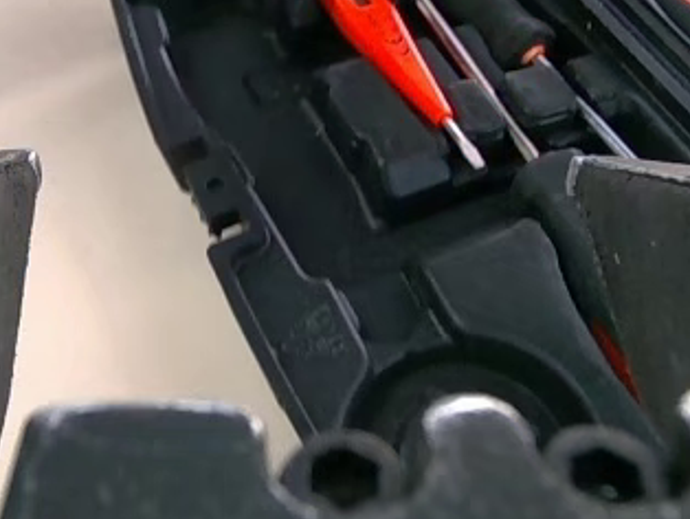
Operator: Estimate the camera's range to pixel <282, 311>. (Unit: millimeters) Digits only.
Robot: 218
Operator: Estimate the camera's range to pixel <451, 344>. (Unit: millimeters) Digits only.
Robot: 220
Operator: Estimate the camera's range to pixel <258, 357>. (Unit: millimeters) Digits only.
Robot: 212
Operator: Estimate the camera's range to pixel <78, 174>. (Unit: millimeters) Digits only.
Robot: 256
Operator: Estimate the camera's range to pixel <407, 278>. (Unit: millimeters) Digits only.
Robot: 235
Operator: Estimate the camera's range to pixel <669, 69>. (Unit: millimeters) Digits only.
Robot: 260
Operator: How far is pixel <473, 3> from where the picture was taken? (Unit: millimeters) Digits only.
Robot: 277
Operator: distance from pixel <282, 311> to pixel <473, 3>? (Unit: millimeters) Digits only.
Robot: 125
